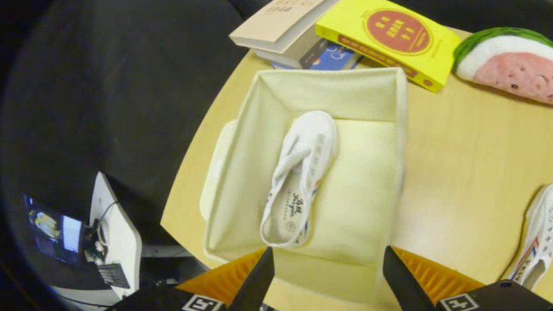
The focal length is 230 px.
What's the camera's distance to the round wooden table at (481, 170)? 24.4 cm
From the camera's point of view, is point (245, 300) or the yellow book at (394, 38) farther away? The yellow book at (394, 38)
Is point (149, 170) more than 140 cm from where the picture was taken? No
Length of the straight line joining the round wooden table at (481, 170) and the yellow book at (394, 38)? 31.1 cm
